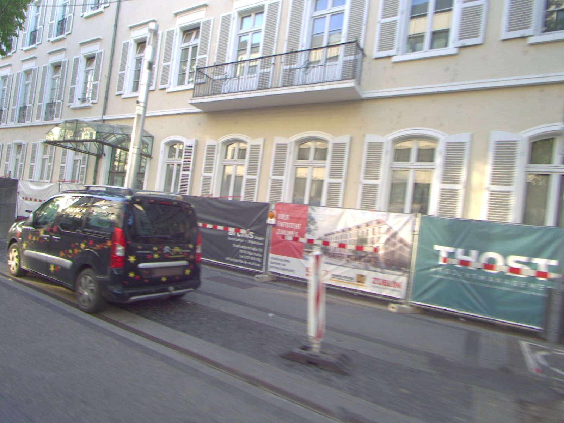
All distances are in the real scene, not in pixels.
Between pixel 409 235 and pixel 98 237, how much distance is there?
234 inches

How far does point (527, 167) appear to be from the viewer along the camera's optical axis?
7375 millimetres

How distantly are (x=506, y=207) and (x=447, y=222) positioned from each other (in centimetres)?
127

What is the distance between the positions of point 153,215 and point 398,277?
17.0 feet

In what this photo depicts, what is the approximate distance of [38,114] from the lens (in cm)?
1743

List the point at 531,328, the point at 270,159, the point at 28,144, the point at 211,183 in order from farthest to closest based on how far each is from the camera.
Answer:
the point at 28,144
the point at 211,183
the point at 270,159
the point at 531,328

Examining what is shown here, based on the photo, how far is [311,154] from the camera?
9804 millimetres

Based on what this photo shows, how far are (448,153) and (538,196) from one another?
6.12 feet

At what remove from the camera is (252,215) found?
9392mm

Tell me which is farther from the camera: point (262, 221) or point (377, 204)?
point (262, 221)

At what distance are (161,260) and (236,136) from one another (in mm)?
6552

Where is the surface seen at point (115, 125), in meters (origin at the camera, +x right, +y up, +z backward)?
(-6.79, 3.37, -13.95)

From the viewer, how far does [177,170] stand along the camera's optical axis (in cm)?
1240

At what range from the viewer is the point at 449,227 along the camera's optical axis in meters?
7.16

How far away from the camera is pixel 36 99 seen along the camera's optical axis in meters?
17.8

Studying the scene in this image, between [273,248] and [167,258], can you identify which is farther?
[273,248]

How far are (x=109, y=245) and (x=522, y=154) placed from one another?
7.81 m

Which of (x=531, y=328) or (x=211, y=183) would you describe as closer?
(x=531, y=328)

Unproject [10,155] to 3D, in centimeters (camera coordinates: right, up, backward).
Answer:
(-1497, 297, -1860)

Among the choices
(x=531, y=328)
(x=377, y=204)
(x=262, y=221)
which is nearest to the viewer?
(x=531, y=328)

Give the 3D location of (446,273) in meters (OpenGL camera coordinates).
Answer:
(3.30, -1.21, -7.12)

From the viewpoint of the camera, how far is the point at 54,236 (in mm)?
5411

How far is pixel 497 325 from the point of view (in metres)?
7.06
